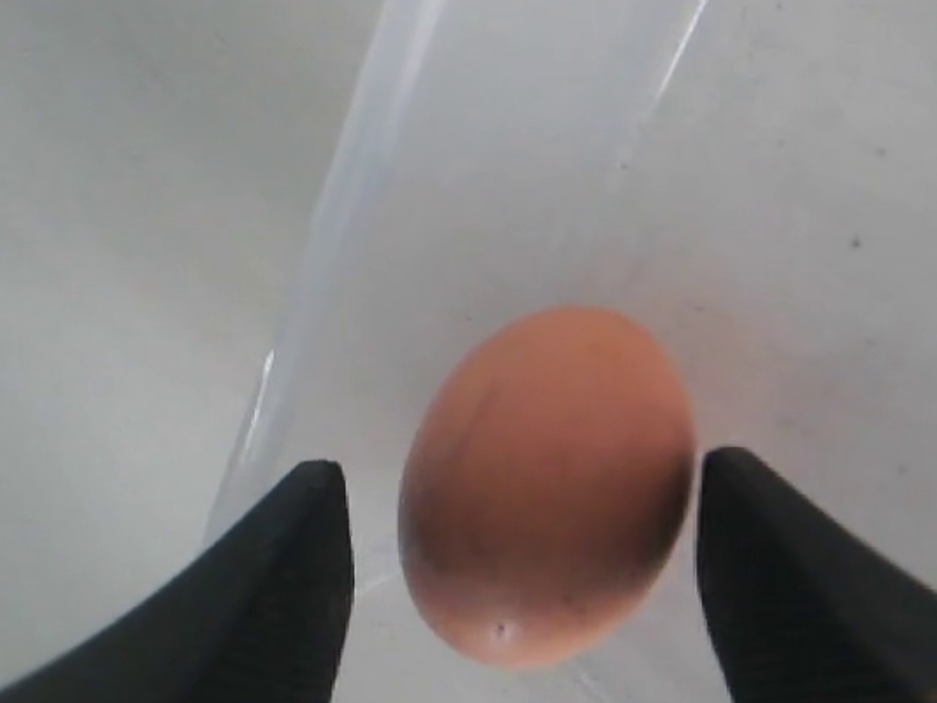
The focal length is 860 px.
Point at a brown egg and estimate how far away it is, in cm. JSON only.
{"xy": [544, 491], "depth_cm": 11.3}
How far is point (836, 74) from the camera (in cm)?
12.8
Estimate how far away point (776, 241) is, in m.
0.135
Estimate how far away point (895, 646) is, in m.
0.071
